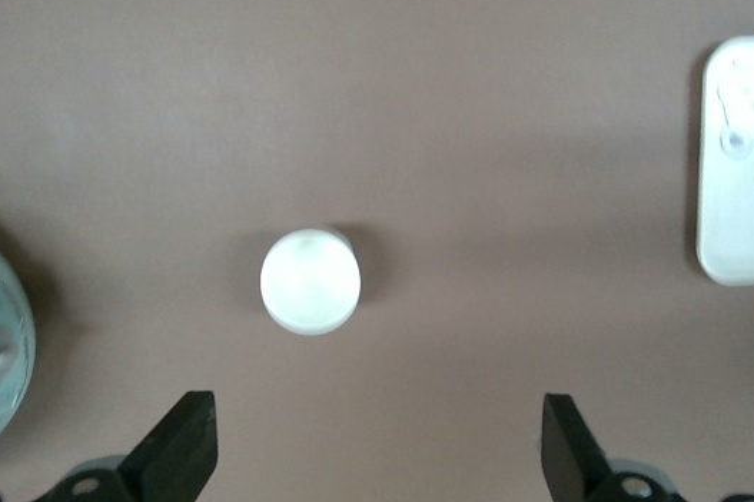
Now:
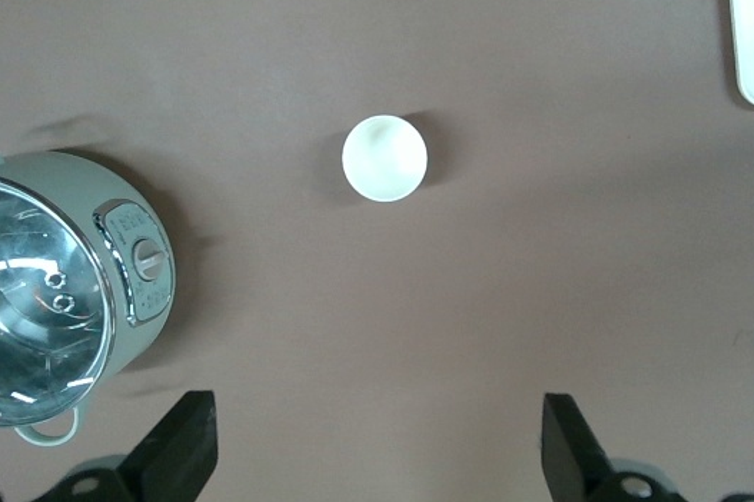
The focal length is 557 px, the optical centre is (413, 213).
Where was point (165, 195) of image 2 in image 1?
[41, 266]
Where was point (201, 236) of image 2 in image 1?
[76, 321]
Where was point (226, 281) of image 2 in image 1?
[99, 377]
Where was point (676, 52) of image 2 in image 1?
[639, 206]
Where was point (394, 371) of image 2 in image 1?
out of view
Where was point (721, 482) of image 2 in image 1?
out of view
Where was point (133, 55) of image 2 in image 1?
[34, 99]
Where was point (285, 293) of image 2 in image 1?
[168, 401]
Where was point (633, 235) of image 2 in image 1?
[569, 389]
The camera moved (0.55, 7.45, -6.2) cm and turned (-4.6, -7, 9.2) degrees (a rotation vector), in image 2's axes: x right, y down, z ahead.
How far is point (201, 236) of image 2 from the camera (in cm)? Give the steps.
Match in image 1: (76, 321)
Lens distortion: small
Corrected for the turn = (76, 321) rotated by (4.6, 7, -9.2) degrees = (183, 313)
Disparity in y = 313 - 236 = 77 px
Pixels from centre = 313 - 213 = 100 px
Depth = (focal length * move down - pixels from centre * move ahead) / disparity = (557 * 7.45 - 100 * (-6.2)) / 77 = (4149.65 - (-620)) / 77 = 4769.65 / 77 = 61.9 cm
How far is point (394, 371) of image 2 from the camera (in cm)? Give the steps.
Match in image 1: out of view, so can't triangulate
Estimated depth ≈ 63.3 cm
